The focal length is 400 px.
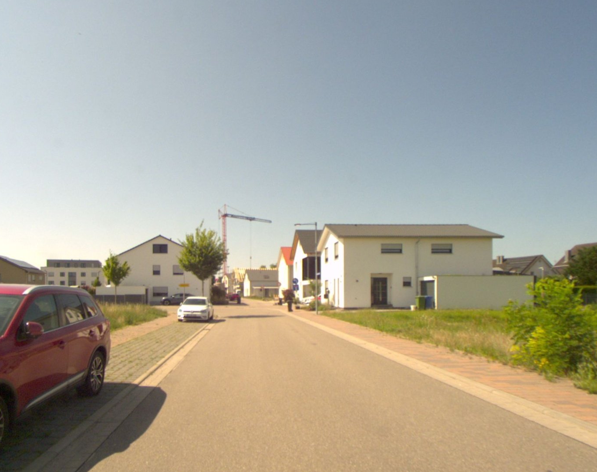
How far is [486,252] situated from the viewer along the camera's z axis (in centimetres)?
3334

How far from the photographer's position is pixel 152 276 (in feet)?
164

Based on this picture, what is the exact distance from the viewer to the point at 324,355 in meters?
10.5

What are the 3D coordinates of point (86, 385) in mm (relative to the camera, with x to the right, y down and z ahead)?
(-3010, 2082, 5071)

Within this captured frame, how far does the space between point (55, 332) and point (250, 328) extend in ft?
48.2

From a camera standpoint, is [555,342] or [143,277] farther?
[143,277]

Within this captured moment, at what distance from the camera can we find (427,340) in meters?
12.4

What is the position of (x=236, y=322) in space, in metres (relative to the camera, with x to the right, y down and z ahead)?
(-3.74, 5.09, 22.94)

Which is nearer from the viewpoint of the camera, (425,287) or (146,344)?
(146,344)

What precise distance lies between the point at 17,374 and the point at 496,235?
114ft

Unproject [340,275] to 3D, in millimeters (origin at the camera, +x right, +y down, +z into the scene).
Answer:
(3245, 3239, 32700)

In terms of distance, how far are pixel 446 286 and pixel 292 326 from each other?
14693 millimetres

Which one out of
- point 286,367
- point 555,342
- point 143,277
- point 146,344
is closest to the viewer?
point 555,342

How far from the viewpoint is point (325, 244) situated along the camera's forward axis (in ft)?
128

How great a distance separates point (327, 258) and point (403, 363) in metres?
29.7

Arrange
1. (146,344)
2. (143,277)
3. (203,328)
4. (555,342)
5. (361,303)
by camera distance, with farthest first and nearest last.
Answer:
(143,277), (361,303), (203,328), (146,344), (555,342)

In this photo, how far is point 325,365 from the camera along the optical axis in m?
9.01

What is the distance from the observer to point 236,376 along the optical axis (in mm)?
7739

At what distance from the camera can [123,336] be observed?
14236mm

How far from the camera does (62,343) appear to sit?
14.8ft

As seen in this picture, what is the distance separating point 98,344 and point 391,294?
1131 inches

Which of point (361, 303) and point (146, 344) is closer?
point (146, 344)

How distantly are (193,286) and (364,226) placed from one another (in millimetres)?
25787
